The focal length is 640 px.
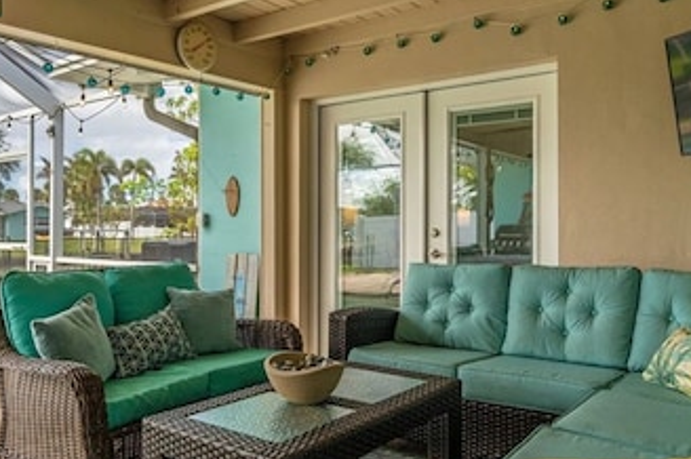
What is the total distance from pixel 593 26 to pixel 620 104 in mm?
484

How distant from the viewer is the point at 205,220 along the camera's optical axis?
554 centimetres

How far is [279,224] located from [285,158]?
527mm

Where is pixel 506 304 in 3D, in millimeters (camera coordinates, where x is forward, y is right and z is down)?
(3627, 871, 411)

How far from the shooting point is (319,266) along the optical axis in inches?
203

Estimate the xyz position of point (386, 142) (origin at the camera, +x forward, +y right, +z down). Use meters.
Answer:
(4.86, 0.29, -0.65)

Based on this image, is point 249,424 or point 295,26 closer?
point 249,424

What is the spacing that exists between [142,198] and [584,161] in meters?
4.23

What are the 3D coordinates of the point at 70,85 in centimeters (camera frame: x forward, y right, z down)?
(632, -280, -147)

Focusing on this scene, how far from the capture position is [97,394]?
2339mm

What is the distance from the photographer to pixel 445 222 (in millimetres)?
4561

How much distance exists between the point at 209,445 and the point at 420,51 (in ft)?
10.7

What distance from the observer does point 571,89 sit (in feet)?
12.8

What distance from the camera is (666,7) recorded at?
362 centimetres

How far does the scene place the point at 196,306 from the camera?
333cm

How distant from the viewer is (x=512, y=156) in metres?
4.32

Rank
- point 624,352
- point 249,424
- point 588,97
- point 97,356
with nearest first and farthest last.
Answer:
point 249,424
point 97,356
point 624,352
point 588,97

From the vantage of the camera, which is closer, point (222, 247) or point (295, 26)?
point (295, 26)

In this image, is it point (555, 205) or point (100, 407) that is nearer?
point (100, 407)

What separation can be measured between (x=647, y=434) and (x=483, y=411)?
0.92 meters

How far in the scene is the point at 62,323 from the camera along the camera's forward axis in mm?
2634

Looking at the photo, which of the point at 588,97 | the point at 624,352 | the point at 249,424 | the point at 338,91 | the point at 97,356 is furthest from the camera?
the point at 338,91

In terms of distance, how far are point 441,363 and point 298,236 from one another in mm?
2107
